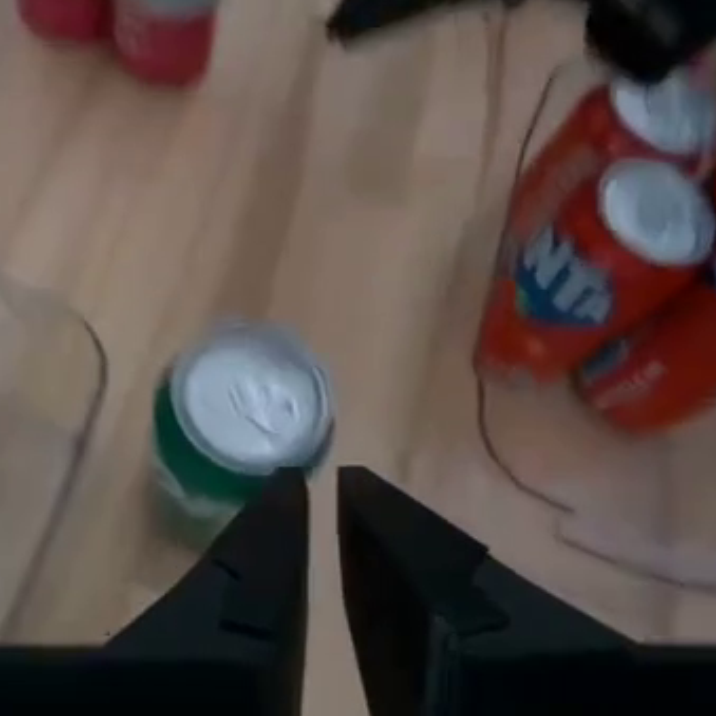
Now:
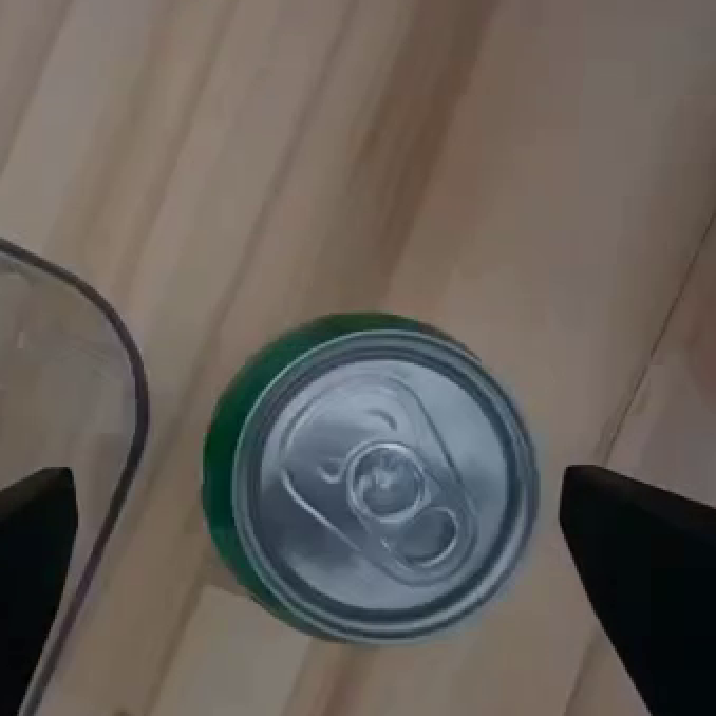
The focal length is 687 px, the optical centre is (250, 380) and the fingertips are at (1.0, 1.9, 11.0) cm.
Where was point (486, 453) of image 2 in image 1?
[306, 390]
